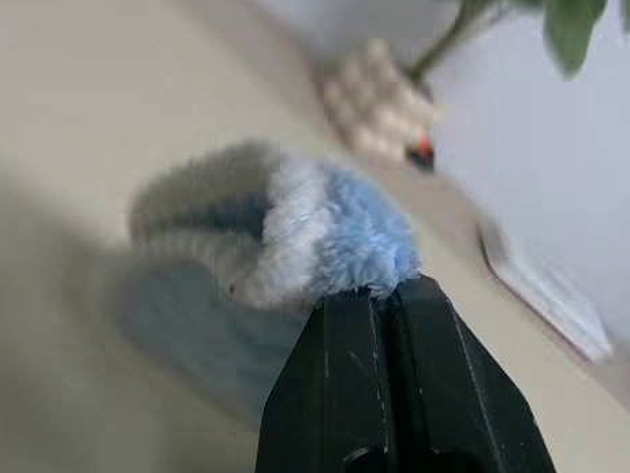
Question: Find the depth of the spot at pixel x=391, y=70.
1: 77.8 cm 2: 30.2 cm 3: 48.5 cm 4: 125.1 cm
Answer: 3

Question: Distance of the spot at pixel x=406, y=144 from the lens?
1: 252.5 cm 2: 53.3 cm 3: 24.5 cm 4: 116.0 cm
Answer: 2

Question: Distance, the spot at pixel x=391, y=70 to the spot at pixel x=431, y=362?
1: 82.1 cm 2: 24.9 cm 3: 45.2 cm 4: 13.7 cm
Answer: 3

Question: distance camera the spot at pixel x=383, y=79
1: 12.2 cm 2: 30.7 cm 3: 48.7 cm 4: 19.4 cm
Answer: 3

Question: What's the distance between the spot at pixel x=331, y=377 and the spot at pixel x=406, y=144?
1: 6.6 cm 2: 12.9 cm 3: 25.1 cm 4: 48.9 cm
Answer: 4

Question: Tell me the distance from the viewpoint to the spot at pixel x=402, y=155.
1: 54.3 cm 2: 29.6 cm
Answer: 1

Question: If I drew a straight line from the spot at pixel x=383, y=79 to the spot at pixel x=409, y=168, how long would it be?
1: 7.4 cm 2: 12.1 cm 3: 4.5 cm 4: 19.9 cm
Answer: 2

